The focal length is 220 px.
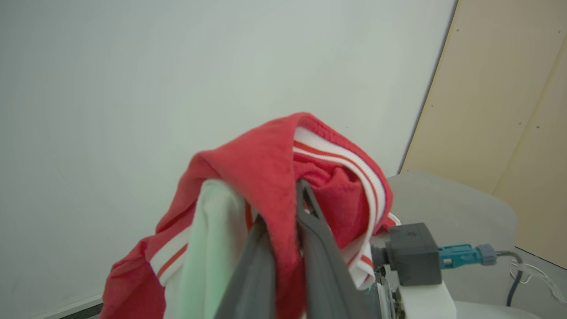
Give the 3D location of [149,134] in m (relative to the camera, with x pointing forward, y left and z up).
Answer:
(0.537, 0.338, 0.087)

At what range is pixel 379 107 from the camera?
118.8cm

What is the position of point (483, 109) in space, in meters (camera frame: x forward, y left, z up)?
(1.281, -1.226, 0.369)

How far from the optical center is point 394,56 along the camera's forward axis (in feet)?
3.65

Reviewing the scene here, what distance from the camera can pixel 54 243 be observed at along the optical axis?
0.47 m

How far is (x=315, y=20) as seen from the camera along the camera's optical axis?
0.73 m

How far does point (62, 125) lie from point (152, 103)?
0.18 metres

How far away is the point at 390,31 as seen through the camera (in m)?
1.02

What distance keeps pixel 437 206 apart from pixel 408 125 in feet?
3.00

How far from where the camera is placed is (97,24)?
1.339 feet

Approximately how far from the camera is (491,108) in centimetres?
125.6

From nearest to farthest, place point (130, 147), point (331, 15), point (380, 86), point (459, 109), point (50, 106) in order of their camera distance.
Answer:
point (50, 106), point (130, 147), point (331, 15), point (380, 86), point (459, 109)

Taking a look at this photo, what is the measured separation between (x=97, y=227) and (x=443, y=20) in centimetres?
194.6

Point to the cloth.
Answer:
[257,168]

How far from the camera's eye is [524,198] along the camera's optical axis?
1.16m

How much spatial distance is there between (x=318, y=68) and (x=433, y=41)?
1067 millimetres

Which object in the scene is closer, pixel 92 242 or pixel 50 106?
pixel 50 106

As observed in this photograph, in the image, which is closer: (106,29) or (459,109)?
(106,29)
